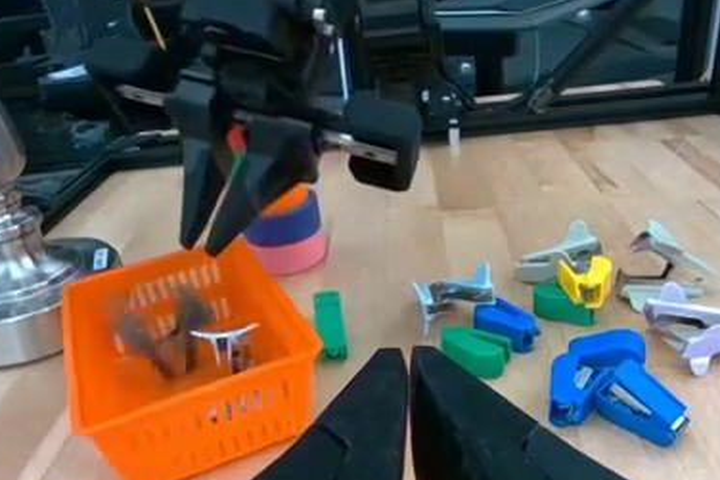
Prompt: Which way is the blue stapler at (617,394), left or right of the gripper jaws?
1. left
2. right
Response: 2

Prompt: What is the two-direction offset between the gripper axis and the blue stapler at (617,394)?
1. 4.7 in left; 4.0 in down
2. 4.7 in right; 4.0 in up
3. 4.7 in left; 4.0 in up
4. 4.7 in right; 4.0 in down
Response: 4

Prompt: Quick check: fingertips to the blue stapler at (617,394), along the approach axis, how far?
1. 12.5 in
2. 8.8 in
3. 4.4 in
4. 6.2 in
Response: 4

